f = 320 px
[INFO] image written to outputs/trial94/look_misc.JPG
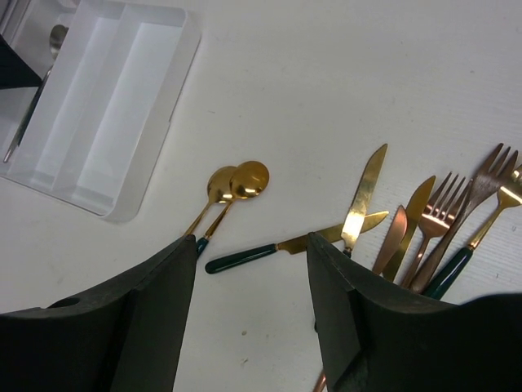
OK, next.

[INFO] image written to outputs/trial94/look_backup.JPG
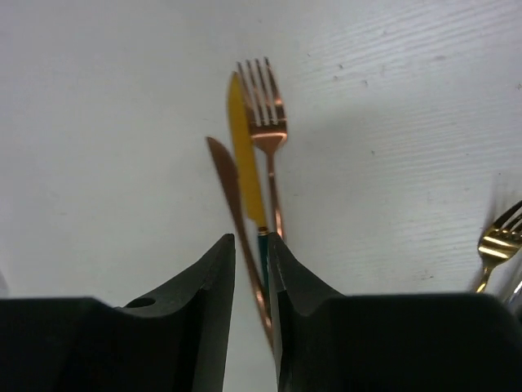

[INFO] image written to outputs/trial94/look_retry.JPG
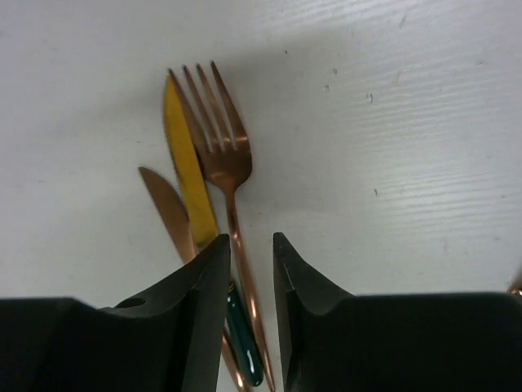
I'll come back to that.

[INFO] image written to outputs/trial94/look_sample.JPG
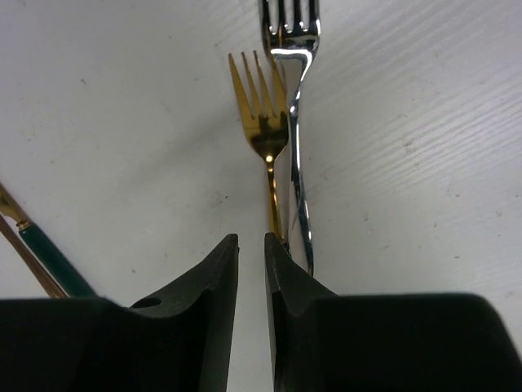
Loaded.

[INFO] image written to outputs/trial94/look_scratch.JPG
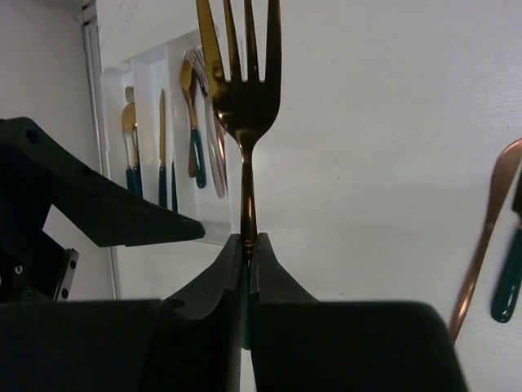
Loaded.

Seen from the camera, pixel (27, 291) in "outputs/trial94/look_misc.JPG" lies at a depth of 42 cm.
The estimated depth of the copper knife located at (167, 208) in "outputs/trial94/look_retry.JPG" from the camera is 17 cm.
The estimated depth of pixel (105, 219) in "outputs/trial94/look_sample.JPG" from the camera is 22 cm.
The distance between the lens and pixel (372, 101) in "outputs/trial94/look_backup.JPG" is 20 cm.
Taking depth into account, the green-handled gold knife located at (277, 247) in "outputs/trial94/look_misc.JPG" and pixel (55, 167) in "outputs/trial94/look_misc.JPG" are 33 cm apart.
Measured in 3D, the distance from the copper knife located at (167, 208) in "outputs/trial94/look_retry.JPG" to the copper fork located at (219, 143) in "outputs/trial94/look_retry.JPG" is 5 cm.
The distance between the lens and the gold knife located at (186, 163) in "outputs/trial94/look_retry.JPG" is 16 cm.
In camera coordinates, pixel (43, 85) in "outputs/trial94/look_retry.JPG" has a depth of 15 cm.
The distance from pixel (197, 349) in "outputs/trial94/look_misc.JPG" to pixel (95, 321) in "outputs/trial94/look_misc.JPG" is 31 cm.
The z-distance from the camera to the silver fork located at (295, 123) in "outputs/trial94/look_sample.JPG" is 16 cm.
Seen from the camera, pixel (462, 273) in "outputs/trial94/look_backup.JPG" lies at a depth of 22 cm.
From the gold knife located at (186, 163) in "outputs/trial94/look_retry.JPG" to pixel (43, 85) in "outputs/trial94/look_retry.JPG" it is 8 cm.
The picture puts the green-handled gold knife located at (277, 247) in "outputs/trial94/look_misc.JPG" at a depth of 34 cm.
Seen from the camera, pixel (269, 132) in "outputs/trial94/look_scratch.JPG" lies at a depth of 39 cm.
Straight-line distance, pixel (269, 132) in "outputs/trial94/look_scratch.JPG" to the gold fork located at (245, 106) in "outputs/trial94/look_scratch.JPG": 28 cm.
